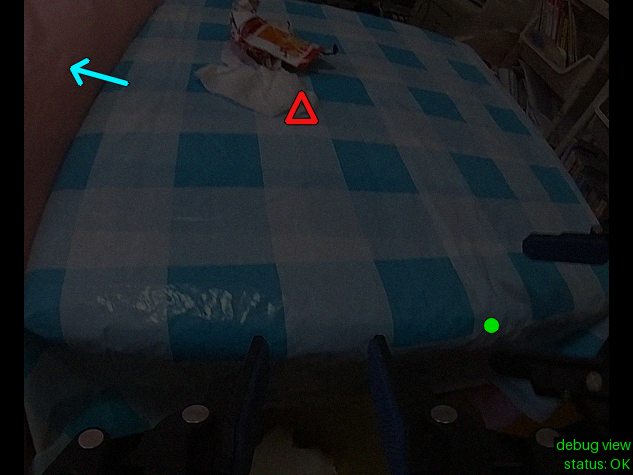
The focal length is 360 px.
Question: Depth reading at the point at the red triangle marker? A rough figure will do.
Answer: 11 inches.

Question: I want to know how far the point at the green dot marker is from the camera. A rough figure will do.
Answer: 8 inches.

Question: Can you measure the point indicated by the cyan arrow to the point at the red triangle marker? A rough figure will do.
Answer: 8 inches.

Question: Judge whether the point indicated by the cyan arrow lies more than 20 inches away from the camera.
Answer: No.

